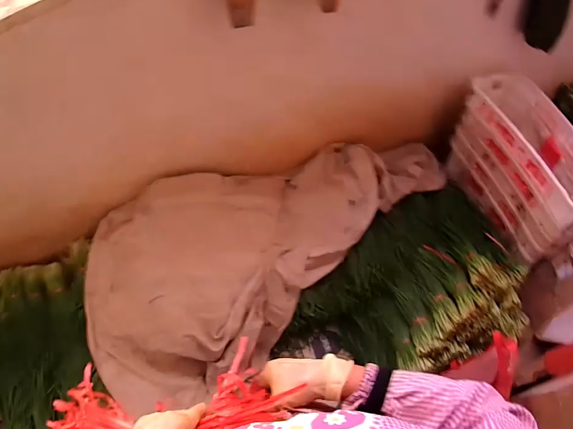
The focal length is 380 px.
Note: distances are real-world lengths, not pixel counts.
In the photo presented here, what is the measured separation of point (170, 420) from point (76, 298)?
1061 millimetres

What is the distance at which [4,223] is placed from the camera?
46.10 inches

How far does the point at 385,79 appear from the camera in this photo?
150.3 cm

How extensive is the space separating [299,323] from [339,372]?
0.990 metres

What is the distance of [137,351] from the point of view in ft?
3.759

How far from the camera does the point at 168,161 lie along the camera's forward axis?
126.2 centimetres

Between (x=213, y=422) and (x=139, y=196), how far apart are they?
1054mm

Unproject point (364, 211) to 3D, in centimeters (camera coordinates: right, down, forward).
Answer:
(31.1, -1.5, 147.4)

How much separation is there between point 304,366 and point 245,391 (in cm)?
8.1

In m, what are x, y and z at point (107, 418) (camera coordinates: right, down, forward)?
(-0.237, 0.291, 0.437)

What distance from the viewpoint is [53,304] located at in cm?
122.7

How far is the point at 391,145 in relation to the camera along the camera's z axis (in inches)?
66.12

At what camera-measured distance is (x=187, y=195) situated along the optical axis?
1299mm

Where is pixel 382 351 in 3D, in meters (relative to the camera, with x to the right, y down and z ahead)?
(0.378, 0.473, 1.306)

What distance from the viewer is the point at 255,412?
399mm

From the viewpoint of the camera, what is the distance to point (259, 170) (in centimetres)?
146.4

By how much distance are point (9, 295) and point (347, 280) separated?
137.3cm
